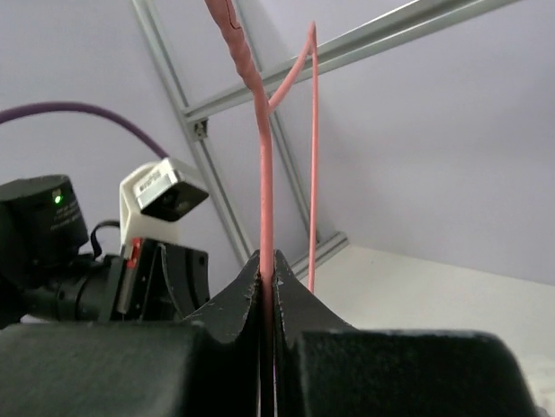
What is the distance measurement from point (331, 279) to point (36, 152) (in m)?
0.69

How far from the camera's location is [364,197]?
2.919 ft

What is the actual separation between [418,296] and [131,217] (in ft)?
2.12

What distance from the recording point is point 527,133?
55.0 centimetres

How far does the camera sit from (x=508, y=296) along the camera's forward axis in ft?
2.09

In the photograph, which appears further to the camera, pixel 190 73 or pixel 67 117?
pixel 190 73

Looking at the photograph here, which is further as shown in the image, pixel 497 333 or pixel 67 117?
pixel 67 117

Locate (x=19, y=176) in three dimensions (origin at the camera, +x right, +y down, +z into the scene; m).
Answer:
(-0.467, -0.057, 0.629)

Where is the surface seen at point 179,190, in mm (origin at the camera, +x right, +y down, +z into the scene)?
(-68, -13, 246)

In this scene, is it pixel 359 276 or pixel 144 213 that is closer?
pixel 144 213

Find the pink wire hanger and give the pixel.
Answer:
(264, 171)

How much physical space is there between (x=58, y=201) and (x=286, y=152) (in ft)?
2.66

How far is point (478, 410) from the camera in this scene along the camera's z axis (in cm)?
3.0

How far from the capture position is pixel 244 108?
95.1 centimetres

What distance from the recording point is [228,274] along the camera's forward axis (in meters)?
0.95

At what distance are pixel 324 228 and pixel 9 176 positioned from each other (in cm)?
78.7

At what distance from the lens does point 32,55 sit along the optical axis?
0.61m

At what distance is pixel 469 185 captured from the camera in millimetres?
663
